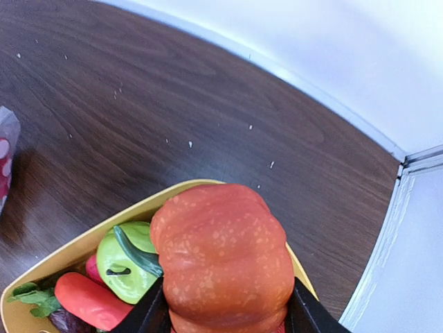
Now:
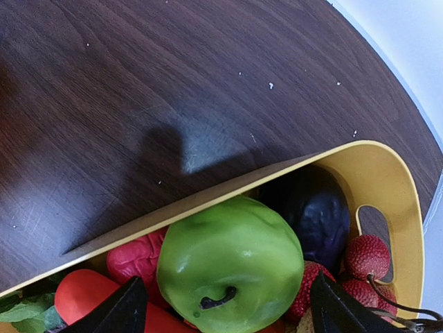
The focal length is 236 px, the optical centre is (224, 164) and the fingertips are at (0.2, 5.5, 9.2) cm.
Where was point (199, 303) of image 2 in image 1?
[105, 272]
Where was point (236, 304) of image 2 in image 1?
[130, 277]
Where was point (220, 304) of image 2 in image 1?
[117, 275]
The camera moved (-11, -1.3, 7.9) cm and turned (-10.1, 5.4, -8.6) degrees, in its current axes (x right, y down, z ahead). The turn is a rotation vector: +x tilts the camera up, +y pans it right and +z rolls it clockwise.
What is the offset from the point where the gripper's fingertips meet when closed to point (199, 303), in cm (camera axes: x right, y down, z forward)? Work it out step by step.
Same point in image 1: (105, 272)
Lens distortion: too large to triangulate
Estimated depth ≈ 8.2 cm
Right of the camera ≈ -1.0 cm
Down from the camera ≈ 5.5 cm
From the fingertips = (right, down, depth) − fingertips = (-1.0, 5.5, 8.2) − (0.2, 5.5, 9.2) = (-1.2, 0.0, -1.0) cm
Between the fingers? yes
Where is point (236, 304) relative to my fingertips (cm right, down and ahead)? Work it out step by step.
Same point in image 1: (130, 277)
Lens distortion: too large to triangulate
Estimated depth ≈ 9.3 cm
Right of the camera ≈ 0.5 cm
Down from the camera ≈ 6.2 cm
From the fingertips = (right, down, depth) − fingertips = (0.5, 6.2, 9.3) − (0.2, 5.5, 9.2) = (0.3, 0.7, 0.1) cm
Between the fingers? yes
